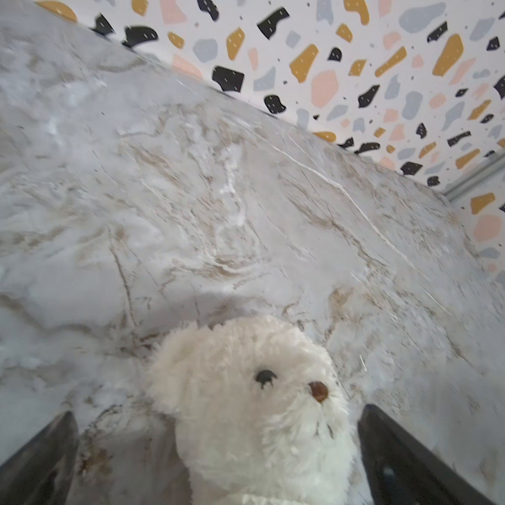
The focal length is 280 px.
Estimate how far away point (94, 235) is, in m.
0.252
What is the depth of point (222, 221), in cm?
32.9
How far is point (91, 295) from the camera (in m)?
0.228
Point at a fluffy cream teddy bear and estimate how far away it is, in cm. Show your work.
Pixel: (246, 384)
Edge pixels: (175, 425), (347, 404)
Size in the image = sqrt((347 - 175)^2 + (425 - 404)^2) = 173 px
True size ≈ 9.8 cm
Distance from the camera = focal length * true size / size in the image = 280 * 9.8 / 173 = 15.9 cm
